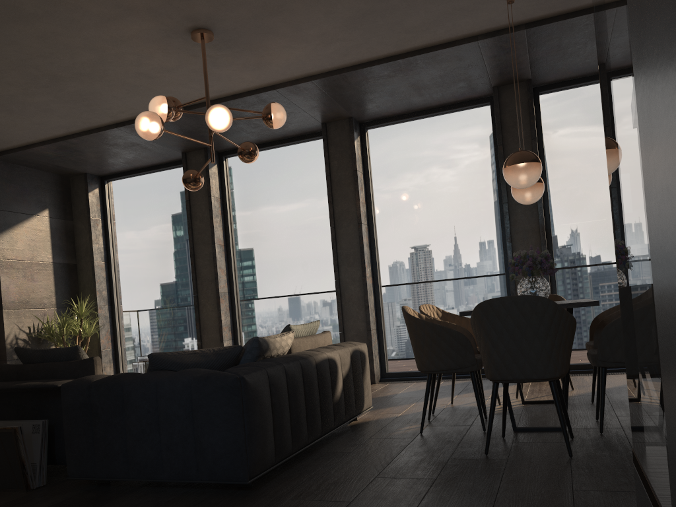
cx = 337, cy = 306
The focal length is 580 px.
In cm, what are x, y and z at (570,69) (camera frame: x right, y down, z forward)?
(227, -232, 571)

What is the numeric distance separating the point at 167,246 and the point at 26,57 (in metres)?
3.39

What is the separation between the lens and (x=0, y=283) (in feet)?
22.6

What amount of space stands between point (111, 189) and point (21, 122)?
2.14 metres

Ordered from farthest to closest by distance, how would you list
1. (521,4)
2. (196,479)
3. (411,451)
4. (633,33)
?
1. (521,4)
2. (411,451)
3. (196,479)
4. (633,33)

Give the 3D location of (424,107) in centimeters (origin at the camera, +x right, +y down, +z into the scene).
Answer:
(95, -220, 643)

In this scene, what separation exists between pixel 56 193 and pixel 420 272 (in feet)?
16.3

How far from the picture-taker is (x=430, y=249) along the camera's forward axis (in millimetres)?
6554

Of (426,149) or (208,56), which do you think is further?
(426,149)

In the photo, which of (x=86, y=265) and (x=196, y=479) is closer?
(x=196, y=479)

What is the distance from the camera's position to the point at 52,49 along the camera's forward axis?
4537 millimetres

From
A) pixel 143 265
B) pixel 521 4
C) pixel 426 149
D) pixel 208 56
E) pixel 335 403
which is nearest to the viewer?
pixel 335 403

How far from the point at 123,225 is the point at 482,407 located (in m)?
5.93

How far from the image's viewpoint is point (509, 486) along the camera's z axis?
8.41 feet

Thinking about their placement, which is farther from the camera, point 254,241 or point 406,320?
point 254,241

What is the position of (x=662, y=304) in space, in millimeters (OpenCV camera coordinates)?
(279, -2, 502)

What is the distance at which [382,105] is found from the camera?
628cm

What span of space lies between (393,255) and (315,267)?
3.22ft

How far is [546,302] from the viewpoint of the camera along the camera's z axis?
2906 mm

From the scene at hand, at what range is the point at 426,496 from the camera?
253cm

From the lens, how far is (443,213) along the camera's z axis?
650 centimetres

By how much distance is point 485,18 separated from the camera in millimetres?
4626

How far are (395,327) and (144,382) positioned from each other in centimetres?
414
